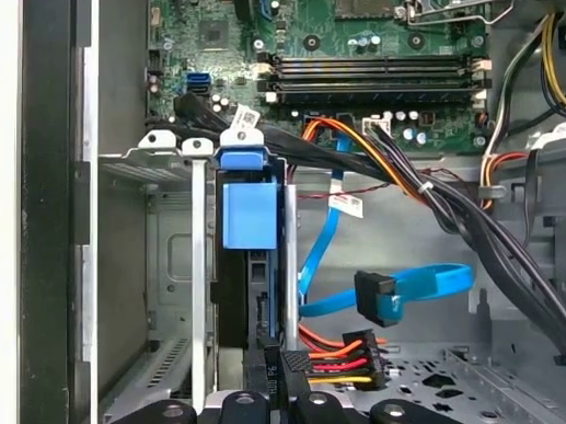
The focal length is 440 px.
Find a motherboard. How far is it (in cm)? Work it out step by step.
Location: (290, 27)
Edge pixels: (149, 45), (486, 45)
Apparent size = 486 - 149 = 337 px
Actual size ~ 24.3 cm
Distance from the camera = focal length * actual size / apparent size = 440 * 24.3 / 337 = 31.7 cm
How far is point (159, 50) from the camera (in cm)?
31.1
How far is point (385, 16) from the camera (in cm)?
31.0
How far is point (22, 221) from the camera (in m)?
0.161
